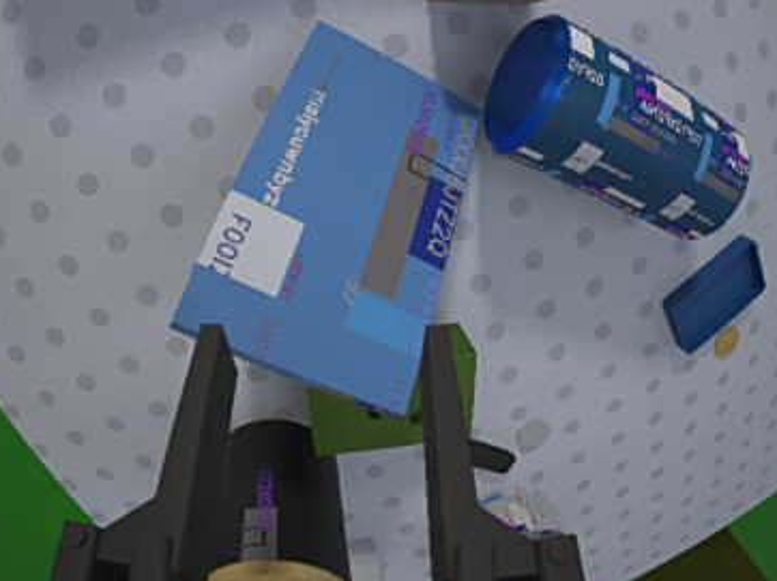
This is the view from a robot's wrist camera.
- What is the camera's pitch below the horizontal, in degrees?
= 64
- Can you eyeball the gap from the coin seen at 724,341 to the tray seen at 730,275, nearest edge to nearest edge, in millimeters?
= 17
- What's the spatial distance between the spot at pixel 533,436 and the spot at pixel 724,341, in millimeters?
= 156
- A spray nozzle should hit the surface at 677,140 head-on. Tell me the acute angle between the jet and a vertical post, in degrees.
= 9
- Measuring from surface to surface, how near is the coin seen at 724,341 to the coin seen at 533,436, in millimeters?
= 135
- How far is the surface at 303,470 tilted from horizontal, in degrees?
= 90
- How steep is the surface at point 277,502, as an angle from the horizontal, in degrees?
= 90
